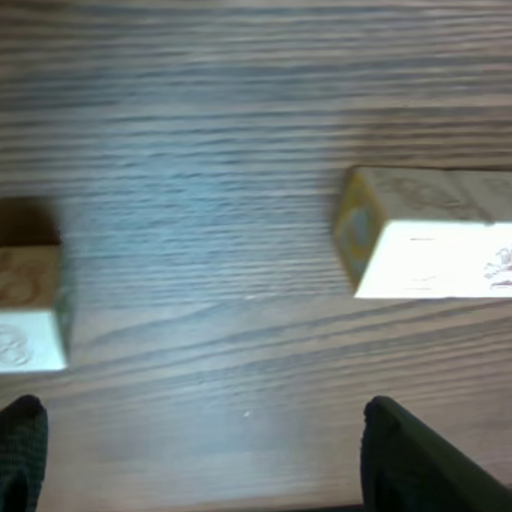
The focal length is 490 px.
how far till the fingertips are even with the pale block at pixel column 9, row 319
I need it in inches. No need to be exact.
roughly 2 in

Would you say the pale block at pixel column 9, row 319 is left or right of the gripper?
left

